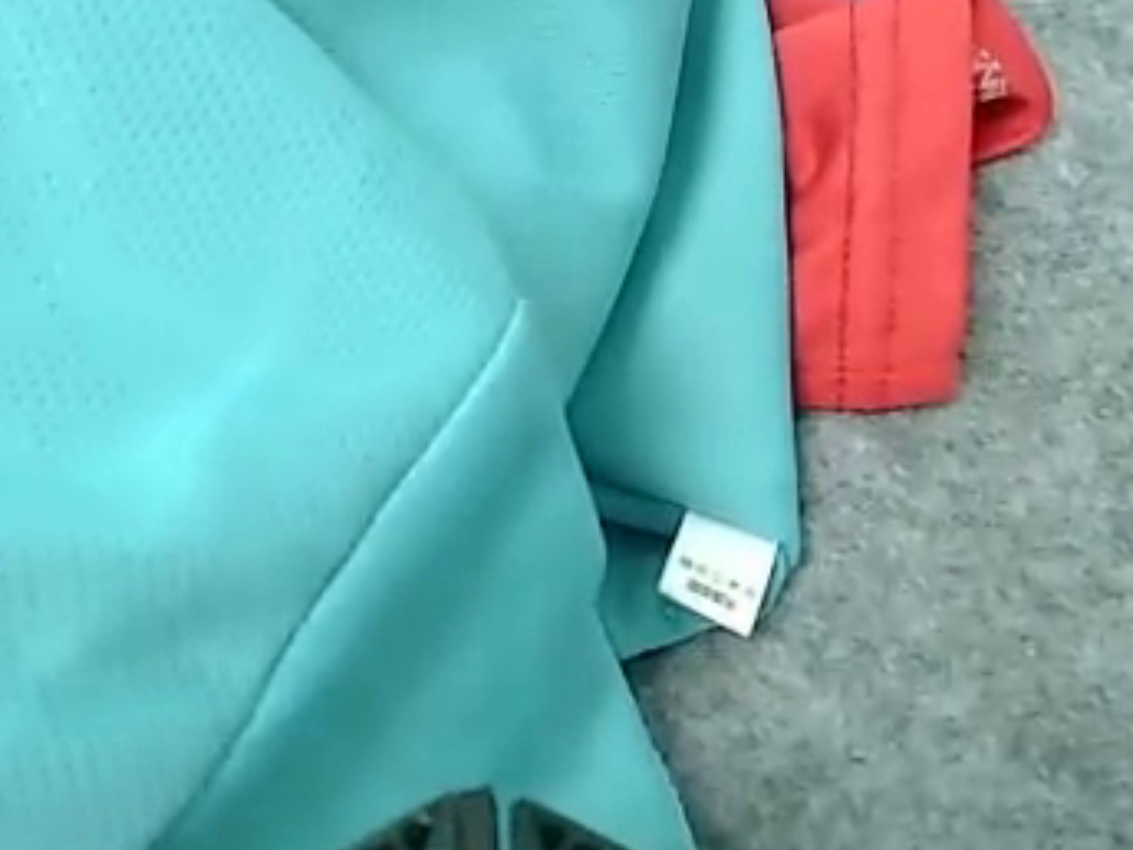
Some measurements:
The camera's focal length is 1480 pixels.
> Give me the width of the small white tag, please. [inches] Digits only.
0.5
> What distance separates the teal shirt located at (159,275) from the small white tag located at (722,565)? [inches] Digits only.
3.5
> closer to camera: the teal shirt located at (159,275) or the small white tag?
teal shirt
